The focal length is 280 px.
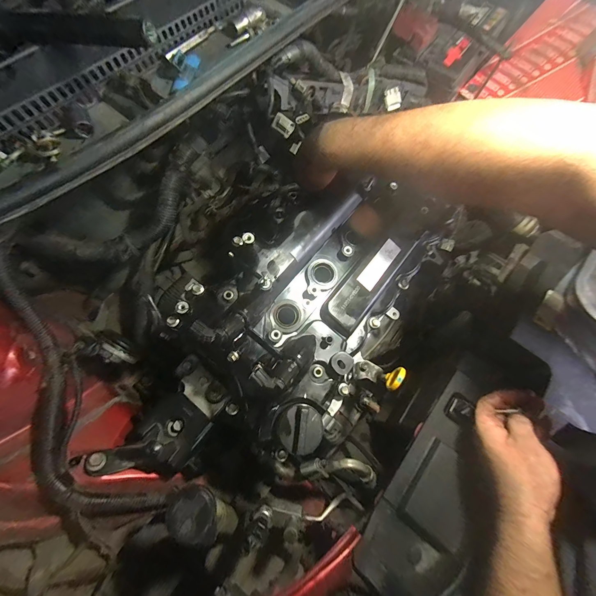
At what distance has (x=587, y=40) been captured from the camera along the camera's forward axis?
54.3 centimetres

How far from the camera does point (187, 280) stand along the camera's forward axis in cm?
92.0

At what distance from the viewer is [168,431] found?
0.39 meters

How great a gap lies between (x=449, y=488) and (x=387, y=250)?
0.33m

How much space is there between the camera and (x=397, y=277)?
432mm

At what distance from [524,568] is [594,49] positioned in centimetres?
85.7

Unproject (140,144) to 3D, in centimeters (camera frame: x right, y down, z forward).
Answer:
(-15.0, -14.6, 27.0)

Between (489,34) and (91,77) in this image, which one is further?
(489,34)

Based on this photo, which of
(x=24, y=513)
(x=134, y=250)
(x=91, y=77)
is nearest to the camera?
(x=91, y=77)

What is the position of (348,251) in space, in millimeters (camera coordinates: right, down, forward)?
(73, -67, 410)

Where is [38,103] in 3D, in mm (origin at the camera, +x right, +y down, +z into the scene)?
(-247, -185, 269)

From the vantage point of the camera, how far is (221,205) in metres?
0.65

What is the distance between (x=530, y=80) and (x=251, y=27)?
1.980 ft

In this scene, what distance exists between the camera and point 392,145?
28.1 centimetres

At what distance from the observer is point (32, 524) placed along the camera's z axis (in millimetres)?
338

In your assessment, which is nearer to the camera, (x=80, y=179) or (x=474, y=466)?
(x=80, y=179)

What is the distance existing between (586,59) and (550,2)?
0.526ft

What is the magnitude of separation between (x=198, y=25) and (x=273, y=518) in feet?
2.03

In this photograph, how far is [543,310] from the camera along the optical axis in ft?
1.41

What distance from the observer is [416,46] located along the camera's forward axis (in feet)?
1.59

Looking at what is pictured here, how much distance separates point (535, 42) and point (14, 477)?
115.4cm

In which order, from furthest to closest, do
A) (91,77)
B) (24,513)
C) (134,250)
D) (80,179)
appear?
(134,250) → (24,513) → (91,77) → (80,179)

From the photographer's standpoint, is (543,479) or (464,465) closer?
(543,479)
